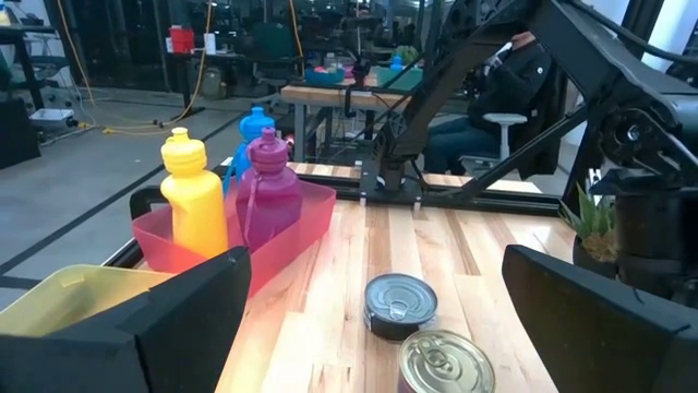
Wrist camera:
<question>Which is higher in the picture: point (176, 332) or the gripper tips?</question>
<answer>the gripper tips</answer>
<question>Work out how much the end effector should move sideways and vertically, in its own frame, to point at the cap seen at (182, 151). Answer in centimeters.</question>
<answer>20.1 left, 2.8 down</answer>
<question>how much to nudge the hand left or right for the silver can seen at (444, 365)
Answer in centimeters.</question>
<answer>7.5 right</answer>
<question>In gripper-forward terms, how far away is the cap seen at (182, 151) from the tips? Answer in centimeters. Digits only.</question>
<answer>29.4</answer>
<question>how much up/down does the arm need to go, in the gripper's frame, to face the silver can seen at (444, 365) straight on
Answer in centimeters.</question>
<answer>19.7 down</answer>
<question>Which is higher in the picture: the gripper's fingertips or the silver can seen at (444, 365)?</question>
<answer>the gripper's fingertips</answer>
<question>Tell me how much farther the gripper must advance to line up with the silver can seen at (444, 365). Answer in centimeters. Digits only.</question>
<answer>15.5</answer>
